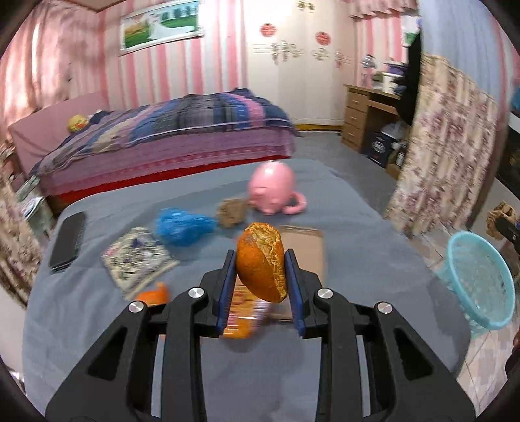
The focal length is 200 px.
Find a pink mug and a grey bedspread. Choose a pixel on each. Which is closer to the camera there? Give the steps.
Pink mug: pixel (271, 183), depth ~ 32.5 cm
Grey bedspread: pixel (264, 377), depth ~ 14.5 cm
Compare the depths: 14.5 < 32.5
Answer: grey bedspread
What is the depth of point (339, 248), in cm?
28.0
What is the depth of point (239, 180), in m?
0.430
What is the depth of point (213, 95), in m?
2.027
